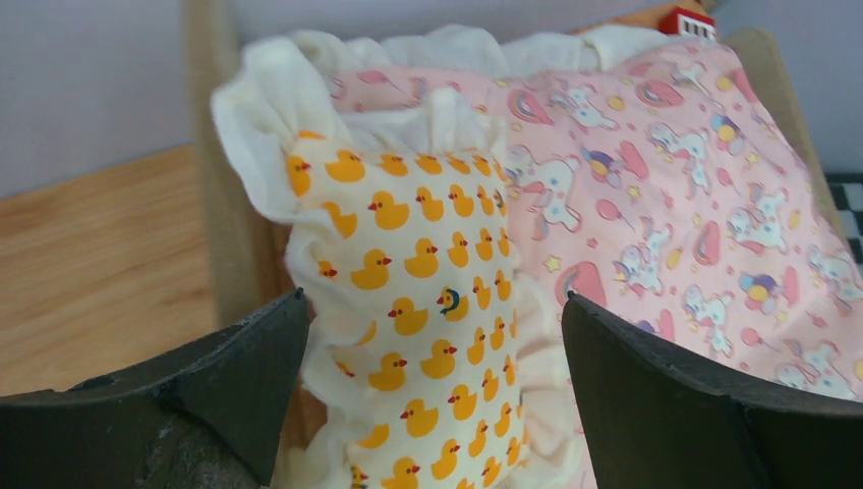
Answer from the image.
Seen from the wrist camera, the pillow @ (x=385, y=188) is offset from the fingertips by 22 mm to the left.
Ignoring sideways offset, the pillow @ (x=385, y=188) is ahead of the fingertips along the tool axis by 58 mm.
